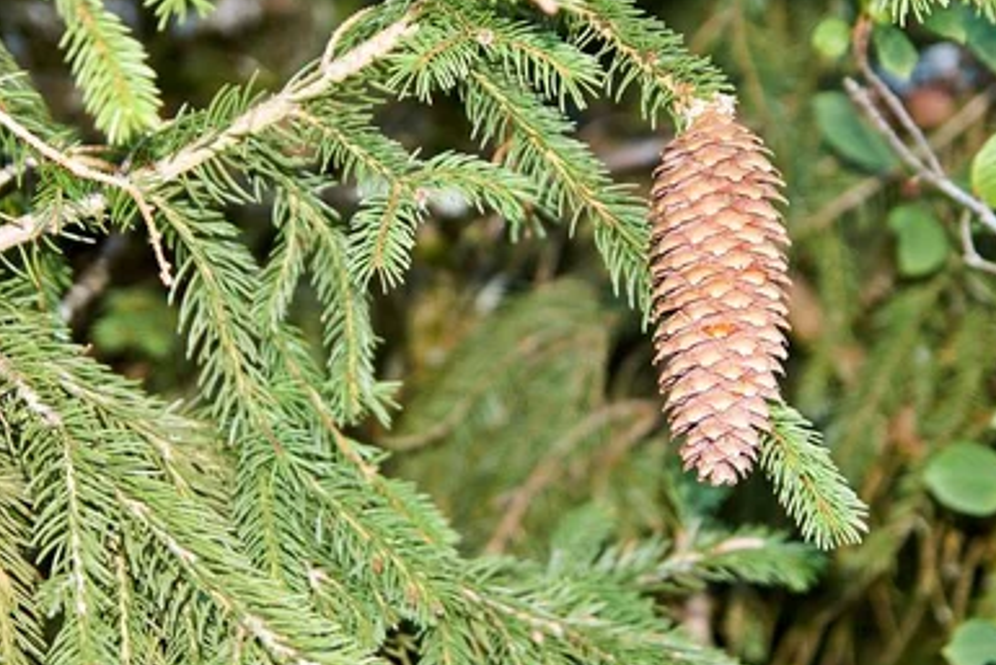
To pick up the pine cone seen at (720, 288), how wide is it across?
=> 4.3 centimetres.
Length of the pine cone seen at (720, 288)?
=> 12.0 centimetres.
